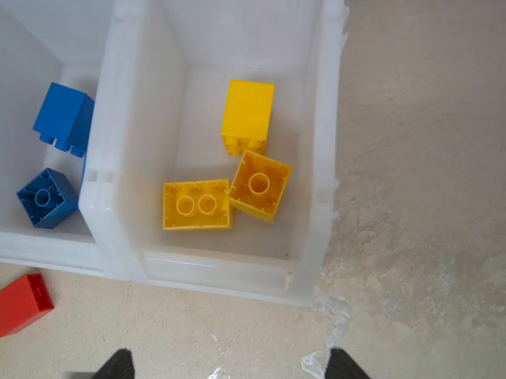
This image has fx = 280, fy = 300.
Operator: Would panning the wrist camera slightly left bring the blue brick seen at (x=49, y=197) nearer the image centre?
Robot: yes
Operator: If the arm jogs its gripper a bit to the right in the camera image, does that move it away from or toward the blue brick seen at (x=49, y=197)?
Robot: away from
Operator: Suppose the red lego seen at (x=19, y=303) and the yellow lego seen at (x=249, y=99) trade spots. Would the red lego seen at (x=19, y=303) then be the one farther left in the image?
Robot: no
Operator: Suppose the image is rotated 180 degrees. Which of the blue brick seen at (x=49, y=197) or the red lego seen at (x=19, y=303) would end up nearer the top edge?
Robot: the red lego
Operator: Should I tell a person facing the camera to turn to their left from the yellow lego seen at (x=249, y=99) to find the red lego seen at (x=19, y=303)?
Robot: no
